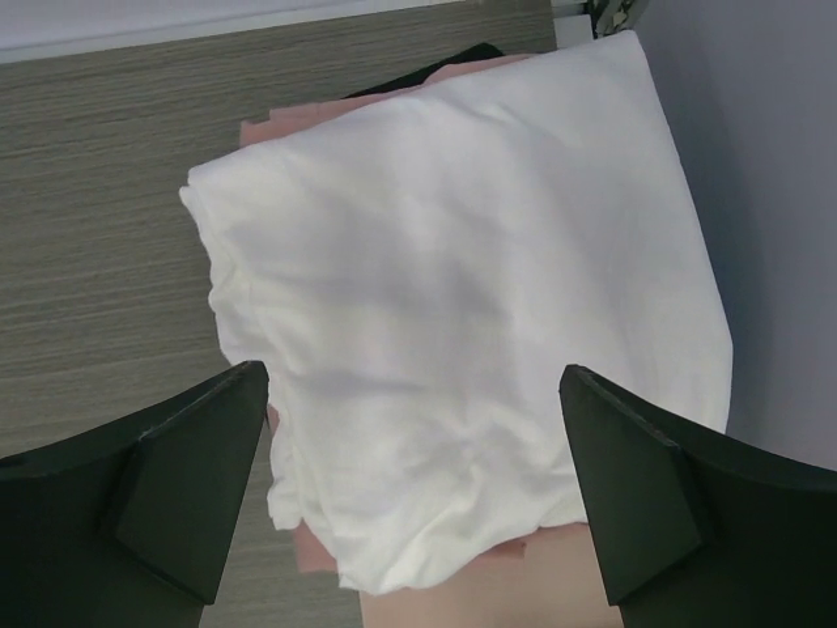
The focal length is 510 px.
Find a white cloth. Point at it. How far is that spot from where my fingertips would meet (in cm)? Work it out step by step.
Where the fingertips would meet: pixel (410, 375), depth ≈ 14.9 cm
White cloth: pixel (475, 234), depth ≈ 23.1 cm
Ahead = object depth - fingertip depth = 23.1 - 14.9 = 8.2 cm
Right of the fingertips ≈ 2.7 cm
Down from the fingertips ≈ -5.3 cm
Total distance = √(ahead² + right² + down²) = √(8.2² + 2.7² + (-5.3)²) = 10.1 cm
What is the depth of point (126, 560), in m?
0.08
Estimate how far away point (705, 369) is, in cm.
23.5
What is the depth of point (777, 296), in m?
0.25
